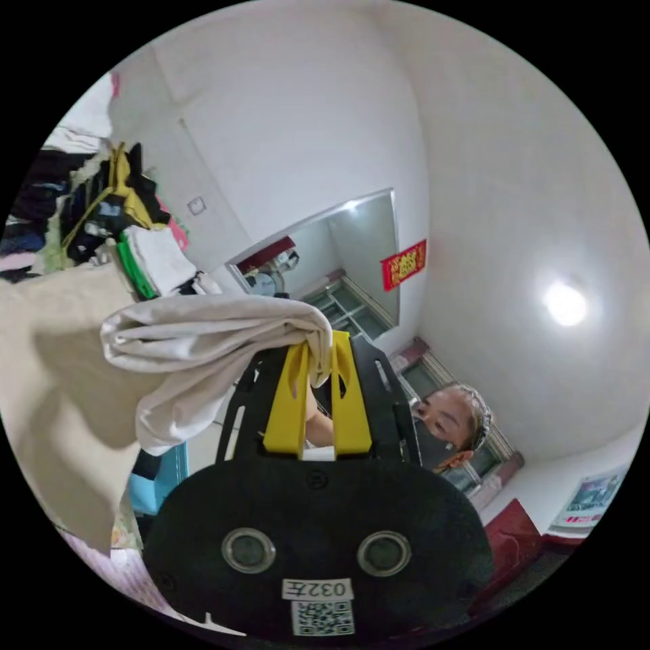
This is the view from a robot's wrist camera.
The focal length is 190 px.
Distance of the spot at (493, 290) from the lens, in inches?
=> 52.6
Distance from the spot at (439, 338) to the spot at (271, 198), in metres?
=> 2.812
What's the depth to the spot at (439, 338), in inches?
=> 103.9
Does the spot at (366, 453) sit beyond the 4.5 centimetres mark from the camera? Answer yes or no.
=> Yes
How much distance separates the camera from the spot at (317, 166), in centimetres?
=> 99.4
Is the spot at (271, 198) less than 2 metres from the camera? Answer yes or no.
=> Yes
